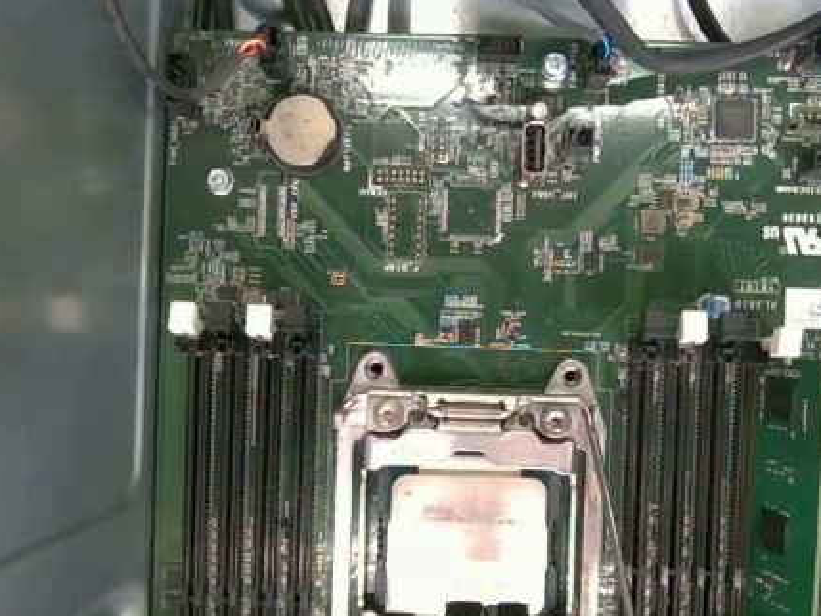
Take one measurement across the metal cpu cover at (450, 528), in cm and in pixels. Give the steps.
Actual size ≈ 7.6 cm
Opposite edges: (334, 526), (604, 532)
Size in the image = √((604 - 334)² + (532 - 526)²) = 270 px
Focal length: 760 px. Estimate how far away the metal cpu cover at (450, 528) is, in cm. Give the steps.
Depth = focal length · actual size / size in the image = 760 · 7.6 / 270 = 21.4 cm
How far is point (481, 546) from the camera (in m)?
0.208
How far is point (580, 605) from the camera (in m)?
0.214
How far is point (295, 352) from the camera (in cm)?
20.9
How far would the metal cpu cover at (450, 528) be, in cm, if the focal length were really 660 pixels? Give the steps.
Depth = focal length · actual size / size in the image = 660 · 7.6 / 270 = 18.6 cm
